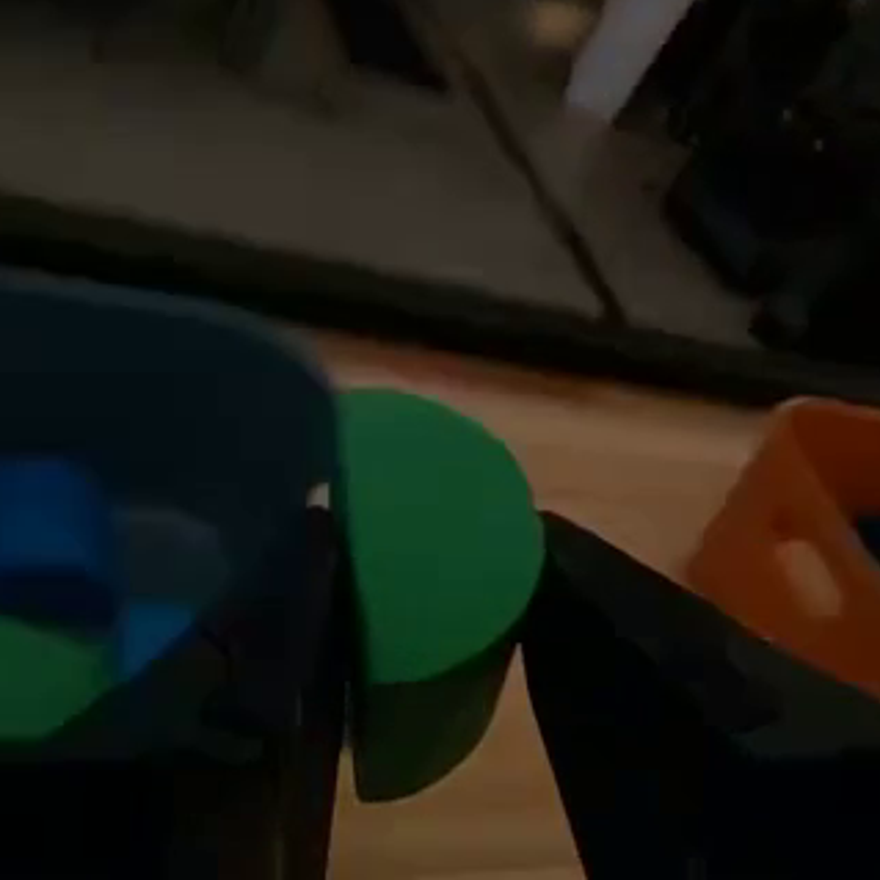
**how long is the thing, the green block
Give it in centimetres. Round it.**
Approximately 4 cm

**How wide should I open the fingers to get around the green block? Give it in centimetres. Round it.**
Approximately 2 cm

